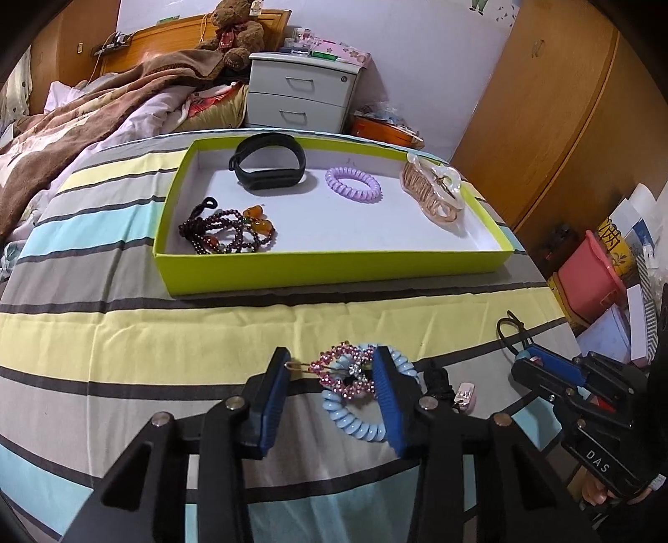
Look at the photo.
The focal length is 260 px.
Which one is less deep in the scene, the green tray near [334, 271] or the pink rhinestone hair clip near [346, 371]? The pink rhinestone hair clip
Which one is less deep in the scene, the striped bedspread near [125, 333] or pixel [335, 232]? The striped bedspread near [125, 333]
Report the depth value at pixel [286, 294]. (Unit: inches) Roughly 6 inches
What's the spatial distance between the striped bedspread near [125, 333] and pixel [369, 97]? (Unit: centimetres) Roughly 140 centimetres
